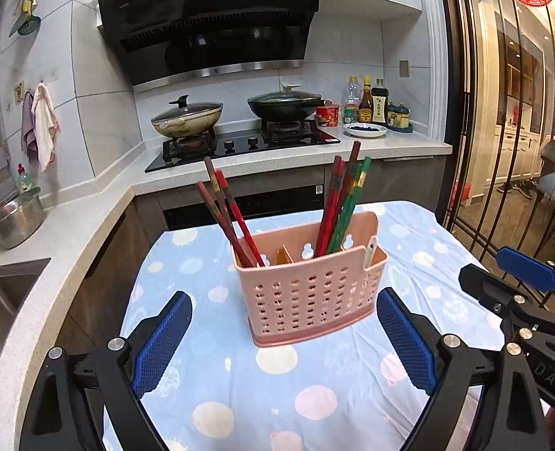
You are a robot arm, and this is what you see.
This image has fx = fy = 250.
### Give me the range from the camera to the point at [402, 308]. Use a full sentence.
From where the picture was taken, the point at [402, 308] is about 0.092 m away.

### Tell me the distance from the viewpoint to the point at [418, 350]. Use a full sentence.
The z-distance from the camera to the point at [418, 350] is 0.071 m.

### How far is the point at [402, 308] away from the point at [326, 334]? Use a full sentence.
The point at [402, 308] and the point at [326, 334] sit about 0.254 m from each other.

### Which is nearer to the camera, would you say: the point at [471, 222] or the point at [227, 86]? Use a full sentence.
Measured from the camera, the closer of the point at [471, 222] and the point at [227, 86] is the point at [471, 222].

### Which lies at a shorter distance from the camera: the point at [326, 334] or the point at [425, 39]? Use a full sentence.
Looking at the point at [326, 334] and the point at [425, 39], the camera sits closer to the point at [326, 334].

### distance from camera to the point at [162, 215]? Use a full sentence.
Along the camera's viewing axis, the point at [162, 215] is 0.823 m out.

